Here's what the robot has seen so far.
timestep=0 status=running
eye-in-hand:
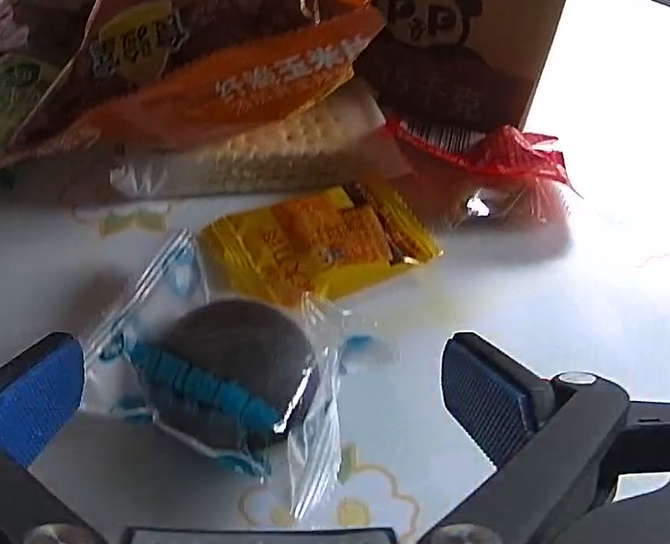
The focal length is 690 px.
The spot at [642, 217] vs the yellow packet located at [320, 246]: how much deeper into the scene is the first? About 48 millimeters.
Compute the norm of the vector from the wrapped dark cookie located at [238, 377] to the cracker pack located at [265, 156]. About 96 millimeters.
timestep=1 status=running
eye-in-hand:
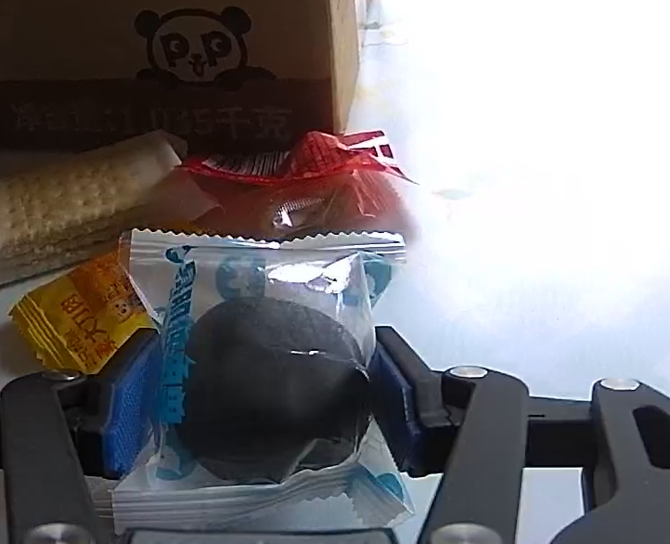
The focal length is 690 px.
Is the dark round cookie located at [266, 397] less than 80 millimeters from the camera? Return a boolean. False
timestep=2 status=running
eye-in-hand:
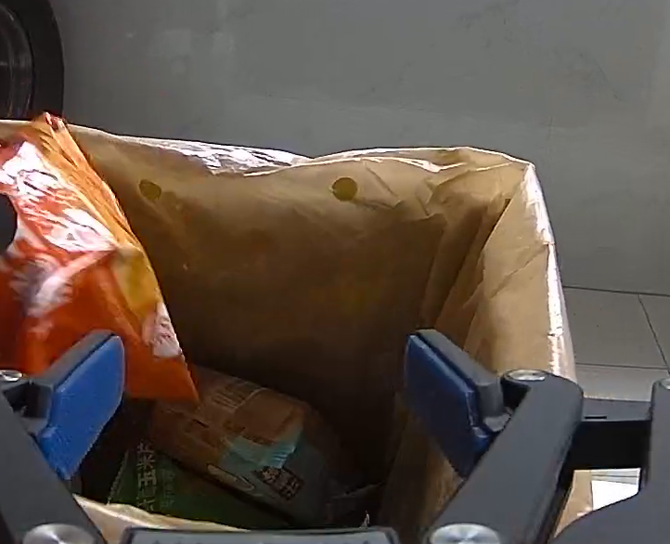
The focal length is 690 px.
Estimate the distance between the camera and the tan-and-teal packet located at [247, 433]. About 271 millimeters.
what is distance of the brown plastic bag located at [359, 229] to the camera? About 285 millimeters.
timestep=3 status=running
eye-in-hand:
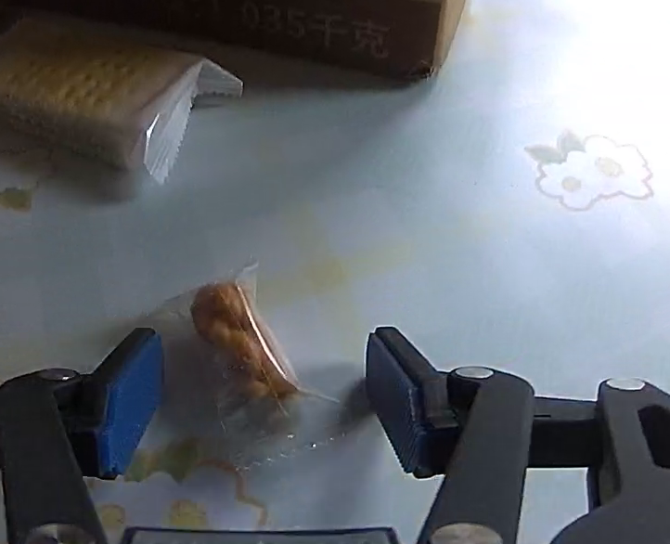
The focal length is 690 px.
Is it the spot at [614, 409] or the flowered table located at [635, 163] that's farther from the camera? The flowered table located at [635, 163].
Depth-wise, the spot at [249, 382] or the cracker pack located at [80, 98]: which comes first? The spot at [249, 382].
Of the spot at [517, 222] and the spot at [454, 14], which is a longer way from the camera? The spot at [454, 14].
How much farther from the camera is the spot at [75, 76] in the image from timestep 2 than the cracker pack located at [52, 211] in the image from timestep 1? 1193 millimeters.
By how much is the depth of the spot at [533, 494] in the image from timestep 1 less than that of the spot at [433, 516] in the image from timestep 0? 26 millimeters.
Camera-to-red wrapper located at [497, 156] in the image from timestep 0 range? About 255 millimeters.
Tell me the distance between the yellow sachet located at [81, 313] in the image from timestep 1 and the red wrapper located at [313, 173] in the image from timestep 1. About 91 millimeters.
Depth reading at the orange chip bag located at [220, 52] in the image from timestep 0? About 176 millimeters.
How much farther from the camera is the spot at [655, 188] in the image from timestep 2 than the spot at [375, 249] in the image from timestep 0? 1178 millimeters.
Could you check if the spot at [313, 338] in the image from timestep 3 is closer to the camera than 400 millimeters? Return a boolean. True
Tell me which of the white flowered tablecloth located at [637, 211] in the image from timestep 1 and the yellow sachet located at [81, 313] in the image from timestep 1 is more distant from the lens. The white flowered tablecloth.
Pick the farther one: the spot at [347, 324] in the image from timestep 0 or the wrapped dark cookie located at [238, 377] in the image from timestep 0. The spot at [347, 324] in the image from timestep 0.
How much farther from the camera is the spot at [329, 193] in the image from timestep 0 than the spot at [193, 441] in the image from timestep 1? 116 millimeters.
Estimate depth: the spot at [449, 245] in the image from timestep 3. About 200 millimeters.
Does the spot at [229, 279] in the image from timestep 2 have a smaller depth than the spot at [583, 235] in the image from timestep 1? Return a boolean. False
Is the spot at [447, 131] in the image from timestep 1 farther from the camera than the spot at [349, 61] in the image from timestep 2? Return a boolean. False
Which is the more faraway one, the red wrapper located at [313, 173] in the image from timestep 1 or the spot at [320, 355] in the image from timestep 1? The red wrapper located at [313, 173] in the image from timestep 1.
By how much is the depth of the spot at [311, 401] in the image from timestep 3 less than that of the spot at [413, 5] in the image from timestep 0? 87 millimeters.
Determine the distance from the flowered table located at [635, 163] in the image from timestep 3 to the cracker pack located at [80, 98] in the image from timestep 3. About 192 millimeters.
